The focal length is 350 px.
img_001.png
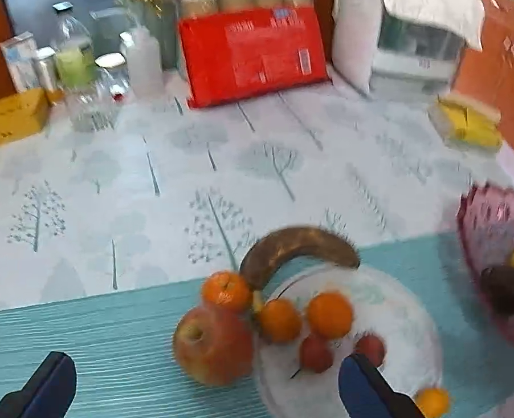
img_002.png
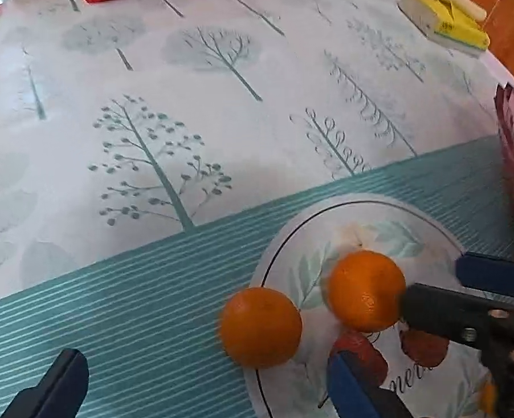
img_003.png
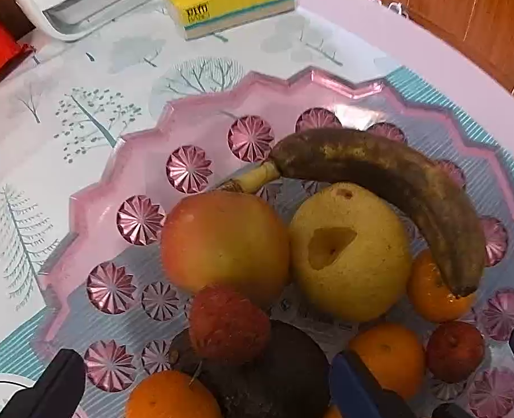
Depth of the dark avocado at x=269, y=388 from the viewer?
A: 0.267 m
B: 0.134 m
B
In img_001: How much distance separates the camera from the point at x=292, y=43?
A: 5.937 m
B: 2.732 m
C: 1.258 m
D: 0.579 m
D
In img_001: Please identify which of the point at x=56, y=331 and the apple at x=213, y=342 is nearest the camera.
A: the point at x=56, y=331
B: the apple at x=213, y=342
B
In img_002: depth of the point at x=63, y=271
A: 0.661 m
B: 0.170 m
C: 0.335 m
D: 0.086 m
B
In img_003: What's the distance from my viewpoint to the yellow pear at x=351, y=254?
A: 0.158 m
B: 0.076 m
A
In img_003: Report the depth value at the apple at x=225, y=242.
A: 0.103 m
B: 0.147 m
B
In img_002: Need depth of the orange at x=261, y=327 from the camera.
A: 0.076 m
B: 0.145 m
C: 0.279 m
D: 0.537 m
B
